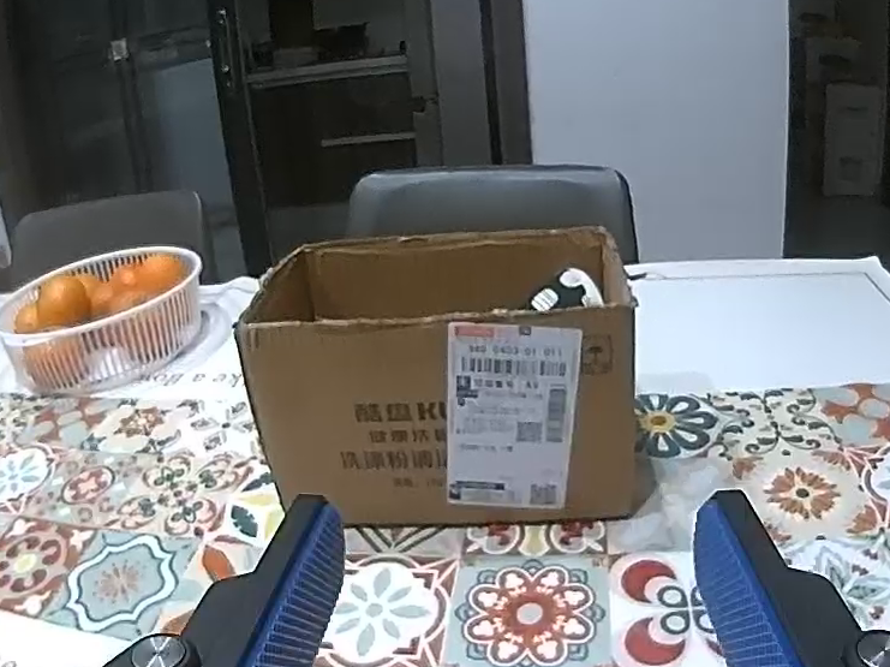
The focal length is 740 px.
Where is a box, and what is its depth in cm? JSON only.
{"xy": [375, 347], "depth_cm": 40.5}
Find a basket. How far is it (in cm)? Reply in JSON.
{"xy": [101, 353], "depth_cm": 64.6}
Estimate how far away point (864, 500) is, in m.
0.447
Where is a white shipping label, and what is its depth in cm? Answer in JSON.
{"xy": [508, 375], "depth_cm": 41.1}
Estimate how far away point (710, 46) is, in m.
1.493
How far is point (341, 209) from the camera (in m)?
3.561
